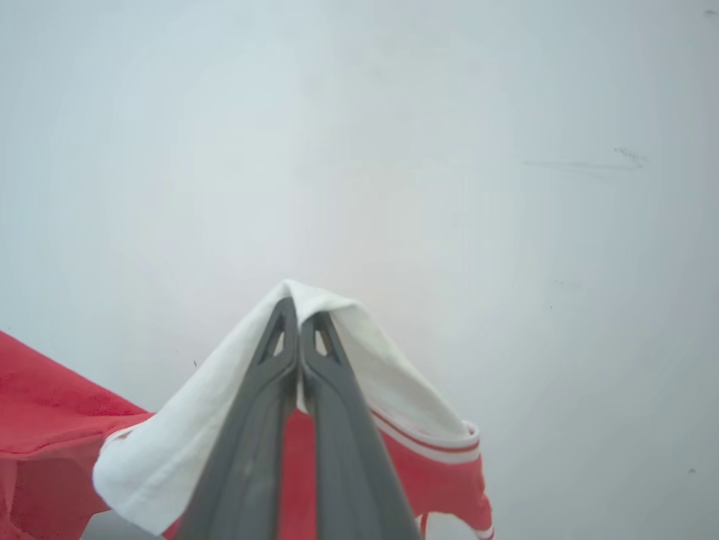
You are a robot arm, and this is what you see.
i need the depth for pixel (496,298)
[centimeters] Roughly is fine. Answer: 38
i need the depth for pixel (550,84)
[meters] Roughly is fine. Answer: 0.33
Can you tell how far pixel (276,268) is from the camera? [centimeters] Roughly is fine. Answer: 41
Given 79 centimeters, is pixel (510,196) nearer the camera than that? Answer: yes
